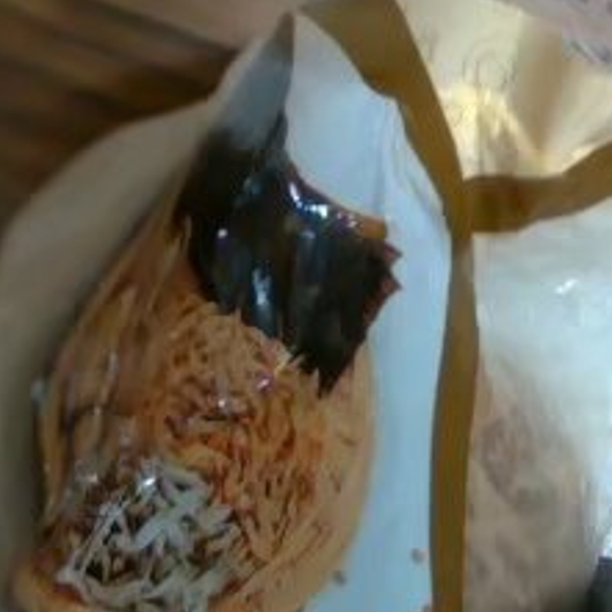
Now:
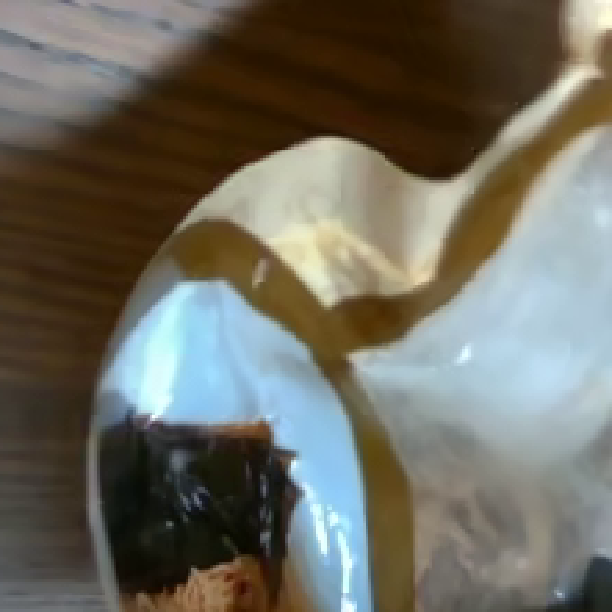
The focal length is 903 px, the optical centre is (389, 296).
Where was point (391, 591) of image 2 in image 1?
moved
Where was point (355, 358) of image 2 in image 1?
moved
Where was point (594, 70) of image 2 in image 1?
moved
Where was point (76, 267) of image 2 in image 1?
hidden
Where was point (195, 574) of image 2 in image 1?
moved
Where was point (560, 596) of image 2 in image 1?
moved
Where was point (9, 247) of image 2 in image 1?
hidden
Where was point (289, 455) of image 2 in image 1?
moved
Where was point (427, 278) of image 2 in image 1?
moved
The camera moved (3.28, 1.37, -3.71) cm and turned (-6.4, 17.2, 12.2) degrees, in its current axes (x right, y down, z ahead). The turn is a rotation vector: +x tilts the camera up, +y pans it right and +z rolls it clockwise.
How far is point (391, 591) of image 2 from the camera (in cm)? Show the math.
Match in image 1: it moved, so can't triangulate
Estimated depth ≈ 7.7 cm
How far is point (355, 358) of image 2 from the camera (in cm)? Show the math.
Match in image 1: it moved, so can't triangulate
Estimated depth ≈ 9.2 cm
